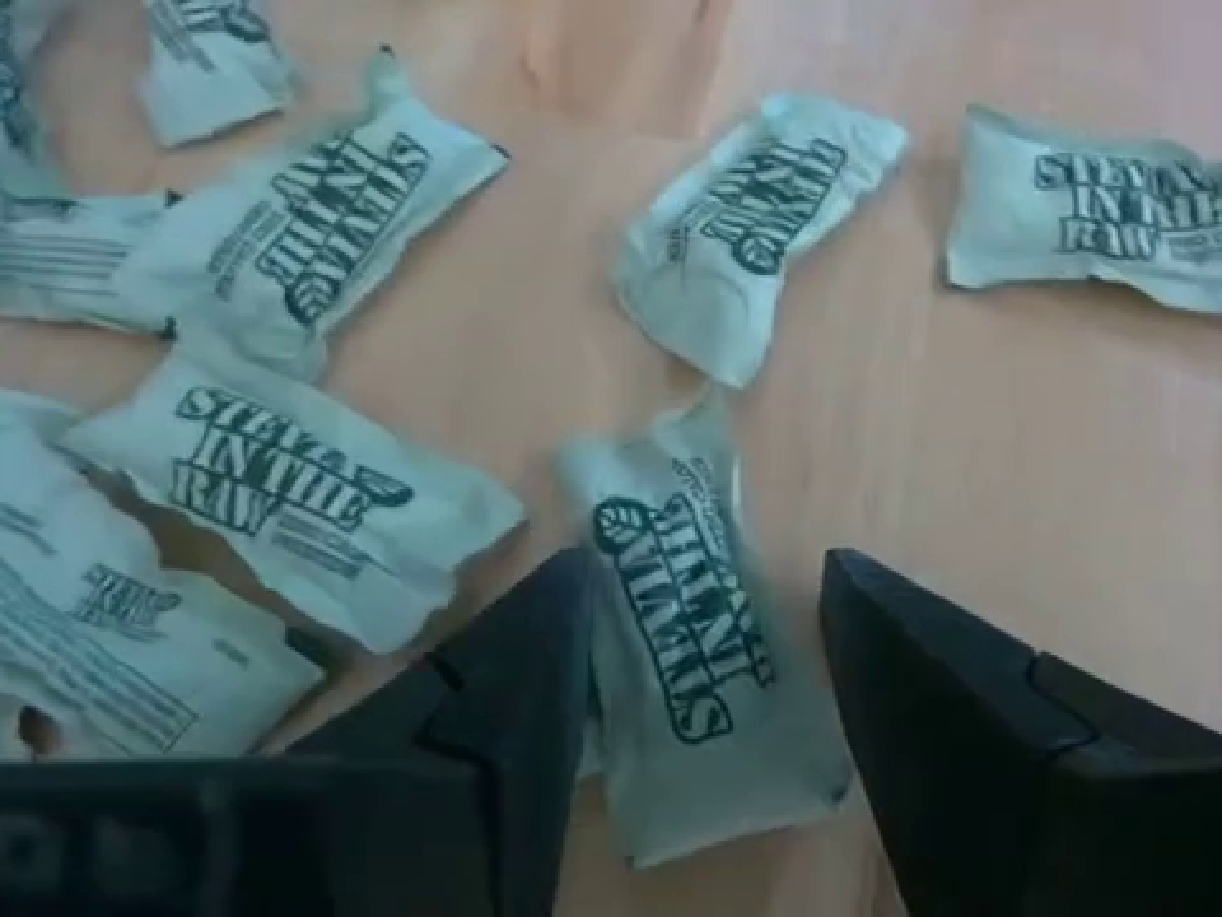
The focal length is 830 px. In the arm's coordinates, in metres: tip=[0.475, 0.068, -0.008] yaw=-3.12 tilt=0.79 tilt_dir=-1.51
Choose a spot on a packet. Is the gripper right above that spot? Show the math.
Packet: pixel (767, 194)
Spot straight below the gripper: (727, 596)
Gap right in the picture ≈ 0.008 m
Gap up in the picture ≈ 0.062 m
Picture right, in the arm's axes = (cos(yaw), sin(yaw)) = (cos(-3.12), sin(-3.12)) = (-1.000, -0.022)
Picture up, in the arm's axes = (-sin(yaw), cos(yaw)) = (0.022, -1.000)
Move = gap right × picture right + gap up × picture up = 0.008 × (-1.000, -0.022) + 0.062 × (0.022, -1.000) = (-0.007, -0.062) m
Goal = tip + move = (0.475, 0.068) + (-0.007, -0.062) = (0.468, 0.006) m
Length of the move = √((-0.007)² + (-0.062)²) = 0.062 m
Lined up (within 0.02 m)? 0.062 ≥ 0.02, so no
